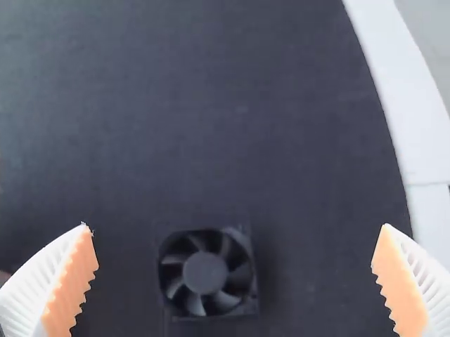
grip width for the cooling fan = 9.0 centimeters
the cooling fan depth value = 35.9 centimeters
